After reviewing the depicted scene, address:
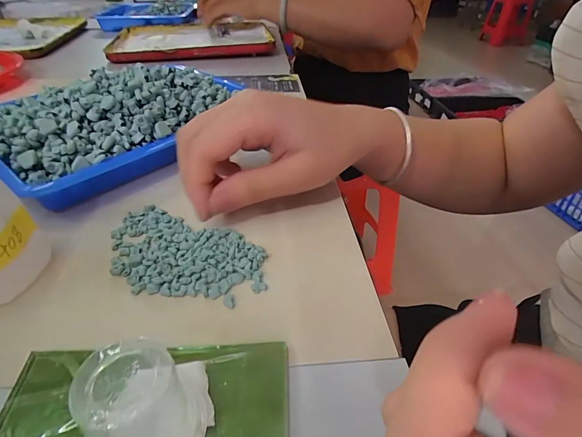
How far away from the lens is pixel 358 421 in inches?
5.34

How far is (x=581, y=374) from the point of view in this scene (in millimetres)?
70

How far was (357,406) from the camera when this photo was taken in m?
0.139

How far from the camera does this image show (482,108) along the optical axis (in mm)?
2218

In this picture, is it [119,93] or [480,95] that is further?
[480,95]

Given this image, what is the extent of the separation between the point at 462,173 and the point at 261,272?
0.659ft

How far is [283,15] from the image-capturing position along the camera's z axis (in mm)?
587

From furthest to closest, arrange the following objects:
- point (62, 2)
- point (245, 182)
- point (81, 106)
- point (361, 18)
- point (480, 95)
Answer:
point (480, 95), point (62, 2), point (361, 18), point (81, 106), point (245, 182)

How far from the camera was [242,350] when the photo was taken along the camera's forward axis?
15.0 cm

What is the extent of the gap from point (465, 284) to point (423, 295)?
5.31 inches

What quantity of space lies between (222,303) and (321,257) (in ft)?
0.200

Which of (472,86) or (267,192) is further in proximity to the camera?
(472,86)

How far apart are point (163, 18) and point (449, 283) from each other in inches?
42.50

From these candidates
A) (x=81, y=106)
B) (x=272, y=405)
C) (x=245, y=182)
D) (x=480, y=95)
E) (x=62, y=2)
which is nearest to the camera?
(x=272, y=405)

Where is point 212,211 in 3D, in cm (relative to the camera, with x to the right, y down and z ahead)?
(-4.5, -0.4, 20.3)

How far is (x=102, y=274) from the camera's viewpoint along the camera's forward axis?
7.34 inches

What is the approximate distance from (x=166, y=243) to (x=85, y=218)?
0.225 feet

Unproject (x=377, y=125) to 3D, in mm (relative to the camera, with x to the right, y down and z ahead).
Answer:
(59, -63, 244)

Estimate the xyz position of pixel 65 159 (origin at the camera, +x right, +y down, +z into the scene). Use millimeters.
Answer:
(-146, -38, 228)

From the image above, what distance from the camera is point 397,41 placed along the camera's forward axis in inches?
23.64

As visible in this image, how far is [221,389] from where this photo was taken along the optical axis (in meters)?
0.135

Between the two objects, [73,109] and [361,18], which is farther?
[361,18]

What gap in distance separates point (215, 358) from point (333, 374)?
49 millimetres
